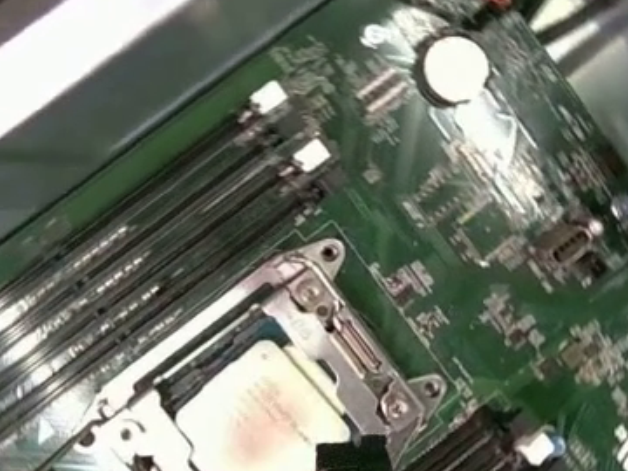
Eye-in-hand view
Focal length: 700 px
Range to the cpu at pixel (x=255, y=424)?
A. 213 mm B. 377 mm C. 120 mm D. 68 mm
A
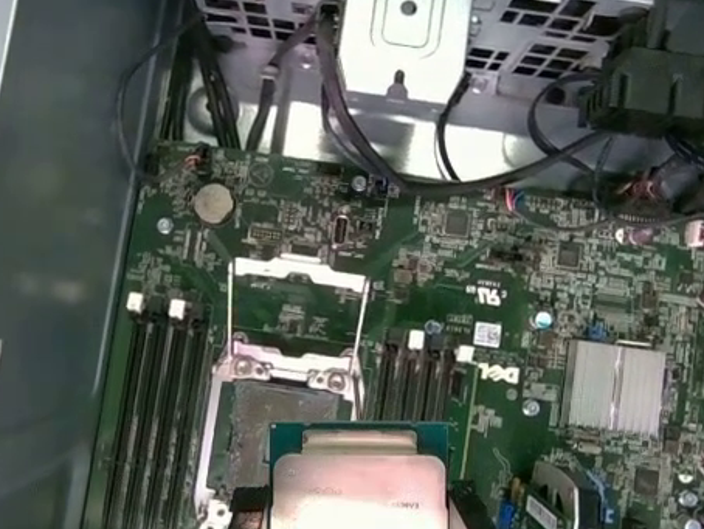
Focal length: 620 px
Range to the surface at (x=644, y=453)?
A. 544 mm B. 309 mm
B
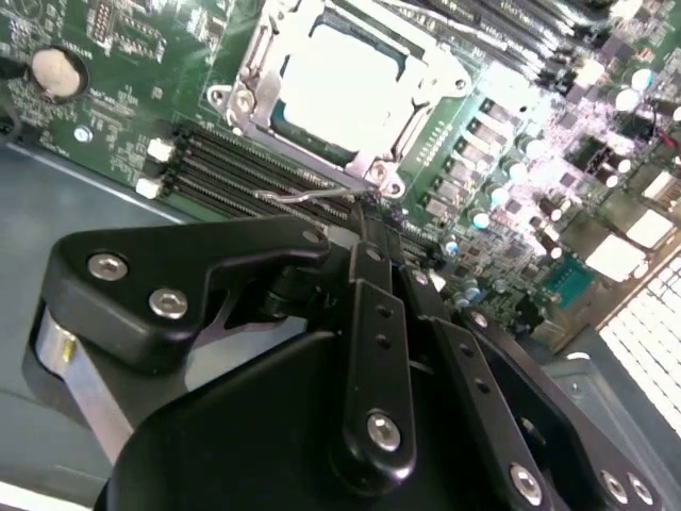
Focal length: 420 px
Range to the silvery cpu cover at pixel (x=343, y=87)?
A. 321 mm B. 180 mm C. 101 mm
B
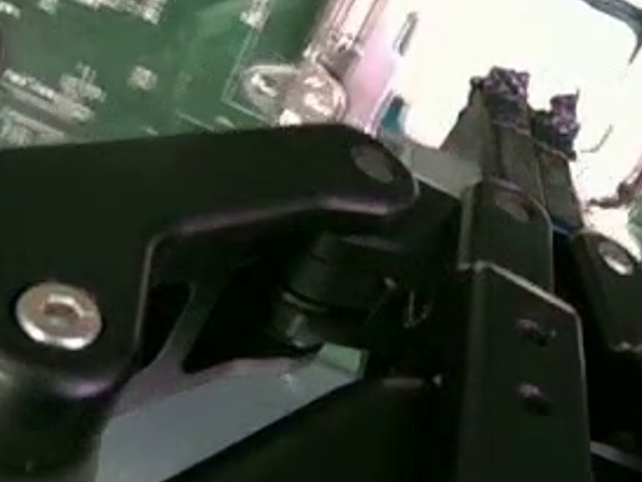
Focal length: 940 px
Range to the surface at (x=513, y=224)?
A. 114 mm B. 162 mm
A
